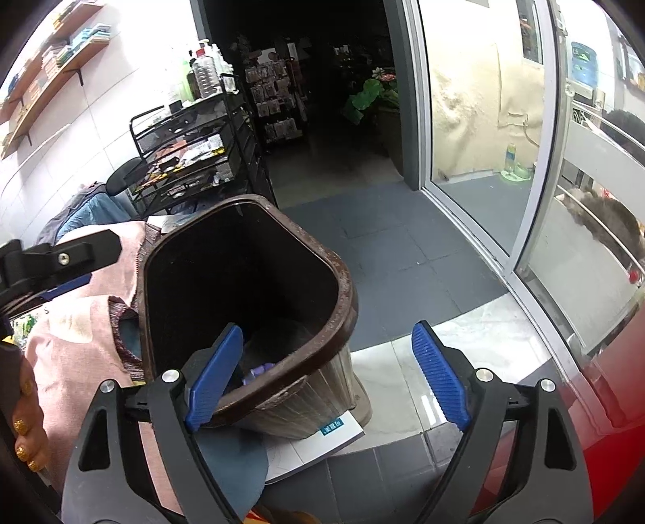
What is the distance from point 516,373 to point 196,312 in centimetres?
94.4

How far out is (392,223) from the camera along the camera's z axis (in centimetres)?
129.3

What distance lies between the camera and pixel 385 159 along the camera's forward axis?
6.658ft

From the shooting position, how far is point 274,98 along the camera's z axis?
8.291ft

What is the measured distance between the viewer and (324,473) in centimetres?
52.3

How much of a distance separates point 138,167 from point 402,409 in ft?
3.60

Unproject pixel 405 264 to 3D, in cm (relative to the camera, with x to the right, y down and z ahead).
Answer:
(34.4, 1.7, 106.0)

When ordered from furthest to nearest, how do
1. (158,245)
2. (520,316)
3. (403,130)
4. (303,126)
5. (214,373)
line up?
(303,126)
(403,130)
(520,316)
(158,245)
(214,373)

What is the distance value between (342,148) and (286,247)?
2399mm

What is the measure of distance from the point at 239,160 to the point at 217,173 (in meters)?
0.09

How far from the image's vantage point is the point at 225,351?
0.09 m

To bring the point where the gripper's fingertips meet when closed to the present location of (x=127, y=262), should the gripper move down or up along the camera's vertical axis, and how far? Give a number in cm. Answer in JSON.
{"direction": "up", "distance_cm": 3.3}

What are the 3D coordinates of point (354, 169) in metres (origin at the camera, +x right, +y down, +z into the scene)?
(0.227, -0.745, 1.943)

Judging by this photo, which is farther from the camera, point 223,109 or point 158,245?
point 223,109

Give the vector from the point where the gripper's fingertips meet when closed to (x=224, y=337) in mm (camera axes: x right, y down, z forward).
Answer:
(-43, -5, -37)

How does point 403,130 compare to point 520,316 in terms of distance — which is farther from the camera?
point 403,130

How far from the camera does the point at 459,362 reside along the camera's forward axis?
7.5 centimetres

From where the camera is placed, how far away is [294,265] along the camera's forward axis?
0.32 metres

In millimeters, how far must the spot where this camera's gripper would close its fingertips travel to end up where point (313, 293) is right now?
194

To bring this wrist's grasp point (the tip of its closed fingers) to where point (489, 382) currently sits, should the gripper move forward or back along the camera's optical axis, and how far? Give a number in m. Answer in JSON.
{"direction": "back", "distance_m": 0.069}

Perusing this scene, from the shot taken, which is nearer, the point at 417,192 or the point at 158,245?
the point at 158,245

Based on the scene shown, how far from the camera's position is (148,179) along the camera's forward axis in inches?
21.85

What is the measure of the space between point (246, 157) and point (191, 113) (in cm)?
23.8

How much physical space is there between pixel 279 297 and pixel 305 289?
0.15 meters

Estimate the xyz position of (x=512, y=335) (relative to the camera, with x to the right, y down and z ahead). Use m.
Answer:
(0.682, 0.279, 0.698)

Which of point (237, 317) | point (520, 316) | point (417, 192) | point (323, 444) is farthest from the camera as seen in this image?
point (417, 192)

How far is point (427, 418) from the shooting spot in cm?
58.6
